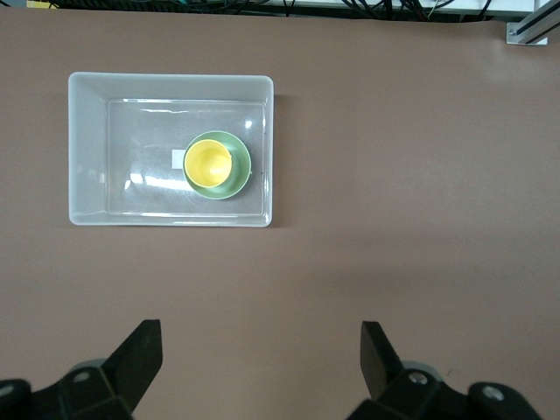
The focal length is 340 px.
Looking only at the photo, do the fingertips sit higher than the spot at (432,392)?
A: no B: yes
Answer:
B
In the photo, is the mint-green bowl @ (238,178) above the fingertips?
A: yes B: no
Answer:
A
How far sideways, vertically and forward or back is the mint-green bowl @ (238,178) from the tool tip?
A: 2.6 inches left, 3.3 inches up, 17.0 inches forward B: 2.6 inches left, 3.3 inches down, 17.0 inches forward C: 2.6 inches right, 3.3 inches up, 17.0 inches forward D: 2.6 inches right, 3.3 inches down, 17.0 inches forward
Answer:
A
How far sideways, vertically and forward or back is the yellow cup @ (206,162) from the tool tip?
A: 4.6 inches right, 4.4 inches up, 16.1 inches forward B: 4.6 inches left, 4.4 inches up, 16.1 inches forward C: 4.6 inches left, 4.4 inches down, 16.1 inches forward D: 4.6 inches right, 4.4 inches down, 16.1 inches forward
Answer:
B
